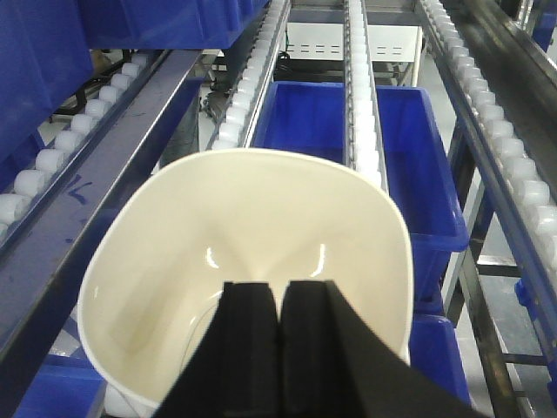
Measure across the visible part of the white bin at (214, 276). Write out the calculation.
True size ≈ 15.2 cm
Edge pixels: (77, 305), (408, 235)
Size in pixels = √((408 − 77)² + (305 − 235)²) = 338 px
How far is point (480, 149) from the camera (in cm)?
48.8
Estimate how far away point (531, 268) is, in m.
0.349
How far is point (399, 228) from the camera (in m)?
0.216
